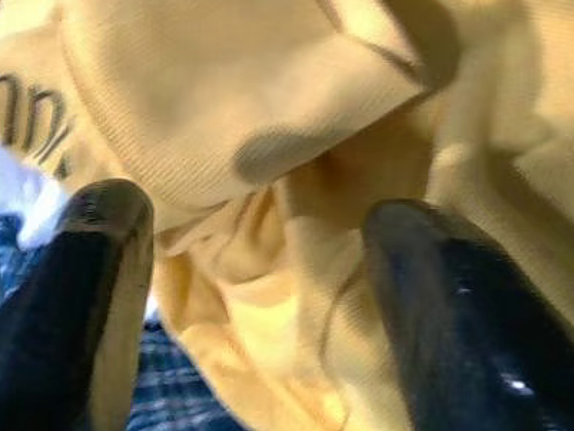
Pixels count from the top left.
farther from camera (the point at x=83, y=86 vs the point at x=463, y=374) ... the point at x=83, y=86
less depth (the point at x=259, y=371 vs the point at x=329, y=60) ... the point at x=329, y=60
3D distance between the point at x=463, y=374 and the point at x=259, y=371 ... 11.0 cm
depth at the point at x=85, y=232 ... 7.7 cm
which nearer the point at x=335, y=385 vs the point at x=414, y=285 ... the point at x=414, y=285
